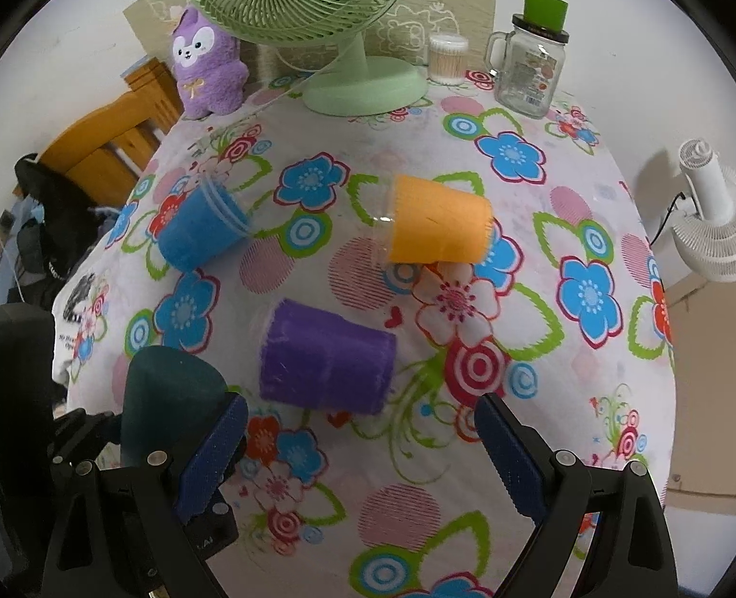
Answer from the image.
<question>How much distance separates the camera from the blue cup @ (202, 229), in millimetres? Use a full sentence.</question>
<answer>Seen from the camera, the blue cup @ (202, 229) lies at a depth of 210 mm.</answer>
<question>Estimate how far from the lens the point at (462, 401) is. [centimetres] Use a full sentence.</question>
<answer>Measured from the camera, the point at (462, 401) is 19.1 cm away.</answer>
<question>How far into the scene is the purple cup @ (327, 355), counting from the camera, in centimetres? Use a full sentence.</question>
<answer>The purple cup @ (327, 355) lies at roughly 15.1 cm from the camera.</answer>
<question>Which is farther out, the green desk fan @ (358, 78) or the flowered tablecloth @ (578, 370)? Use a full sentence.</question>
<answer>Ranking the green desk fan @ (358, 78) and the flowered tablecloth @ (578, 370) by depth, the farther comes out as the green desk fan.</answer>
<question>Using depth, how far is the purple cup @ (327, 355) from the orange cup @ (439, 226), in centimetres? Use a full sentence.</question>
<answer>The real-world distance between the purple cup @ (327, 355) and the orange cup @ (439, 226) is approximately 10.6 cm.</answer>
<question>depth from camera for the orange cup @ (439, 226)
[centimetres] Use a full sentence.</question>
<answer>The orange cup @ (439, 226) has a depth from the camera of 18.2 cm.</answer>
